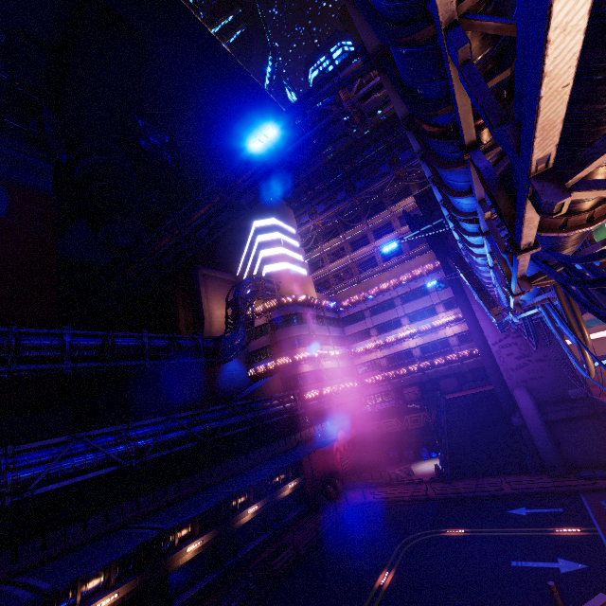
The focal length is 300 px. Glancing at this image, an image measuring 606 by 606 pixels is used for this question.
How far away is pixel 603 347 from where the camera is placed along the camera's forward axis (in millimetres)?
41219

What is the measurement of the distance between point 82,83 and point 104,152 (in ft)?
49.8

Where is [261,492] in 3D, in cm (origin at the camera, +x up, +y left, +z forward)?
(-1555, 337, 2481)

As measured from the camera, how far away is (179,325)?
1575 inches

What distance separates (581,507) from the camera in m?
17.5

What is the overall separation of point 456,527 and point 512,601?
22.7ft

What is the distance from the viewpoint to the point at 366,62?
6.04m

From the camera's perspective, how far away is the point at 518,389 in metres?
24.8

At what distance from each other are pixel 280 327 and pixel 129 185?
1202 inches

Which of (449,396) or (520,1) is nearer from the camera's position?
(520,1)

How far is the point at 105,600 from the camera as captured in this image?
14.4 meters

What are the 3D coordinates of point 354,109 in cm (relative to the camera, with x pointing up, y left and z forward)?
(1089, -290, 1705)

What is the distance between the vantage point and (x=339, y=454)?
34312 millimetres

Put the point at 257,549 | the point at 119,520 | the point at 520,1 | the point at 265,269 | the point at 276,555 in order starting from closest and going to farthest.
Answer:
the point at 520,1 → the point at 119,520 → the point at 276,555 → the point at 257,549 → the point at 265,269

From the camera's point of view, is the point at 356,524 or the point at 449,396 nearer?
the point at 356,524

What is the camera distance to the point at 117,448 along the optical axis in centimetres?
1608

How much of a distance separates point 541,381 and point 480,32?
2786 cm

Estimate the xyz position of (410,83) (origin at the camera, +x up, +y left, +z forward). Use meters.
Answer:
(3.75, -1.84, 5.19)

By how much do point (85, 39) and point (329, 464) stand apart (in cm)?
6737

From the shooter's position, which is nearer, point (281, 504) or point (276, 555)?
point (276, 555)

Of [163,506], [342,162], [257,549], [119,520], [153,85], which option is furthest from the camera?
[153,85]

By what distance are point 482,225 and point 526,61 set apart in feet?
27.5

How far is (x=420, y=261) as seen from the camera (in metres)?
44.0
